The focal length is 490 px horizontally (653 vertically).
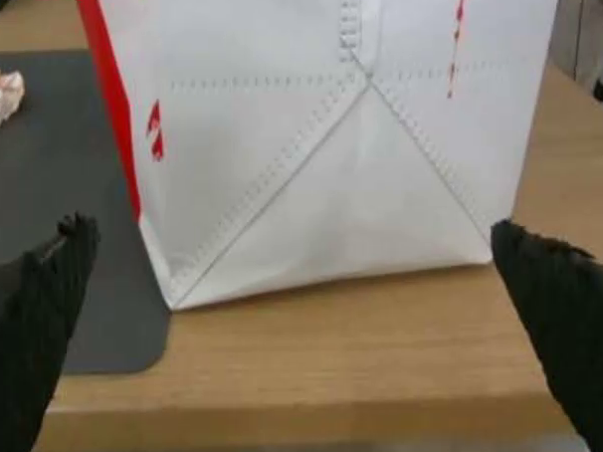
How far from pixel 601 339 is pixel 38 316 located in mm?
112

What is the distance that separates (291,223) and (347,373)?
6.6 centimetres

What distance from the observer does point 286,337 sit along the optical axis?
268mm

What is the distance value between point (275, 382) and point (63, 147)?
0.871 ft

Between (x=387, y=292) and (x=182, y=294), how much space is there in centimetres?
12.1

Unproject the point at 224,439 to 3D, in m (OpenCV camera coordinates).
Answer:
(-0.040, 0.082, 0.245)

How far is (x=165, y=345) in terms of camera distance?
0.845ft

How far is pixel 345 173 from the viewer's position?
25.3cm

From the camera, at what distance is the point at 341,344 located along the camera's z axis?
26.7 cm

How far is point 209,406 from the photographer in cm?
23.8

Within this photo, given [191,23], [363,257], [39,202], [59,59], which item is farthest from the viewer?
[59,59]

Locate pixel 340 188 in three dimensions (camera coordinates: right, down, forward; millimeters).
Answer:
(20, -15, 256)

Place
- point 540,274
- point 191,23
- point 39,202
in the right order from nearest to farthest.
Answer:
1. point 540,274
2. point 191,23
3. point 39,202

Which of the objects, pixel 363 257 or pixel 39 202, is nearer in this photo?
pixel 363 257

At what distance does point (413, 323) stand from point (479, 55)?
0.113 metres

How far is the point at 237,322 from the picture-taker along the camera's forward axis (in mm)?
272

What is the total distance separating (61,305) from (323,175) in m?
0.163

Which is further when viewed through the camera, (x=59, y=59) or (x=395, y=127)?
(x=59, y=59)

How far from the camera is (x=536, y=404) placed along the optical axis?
10.10 inches

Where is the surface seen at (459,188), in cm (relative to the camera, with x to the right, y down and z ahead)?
(8.5, -1.5, 27.2)

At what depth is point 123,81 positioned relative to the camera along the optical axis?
23.6 cm

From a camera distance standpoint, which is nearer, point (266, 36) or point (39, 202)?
point (266, 36)

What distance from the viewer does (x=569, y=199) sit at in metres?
0.365
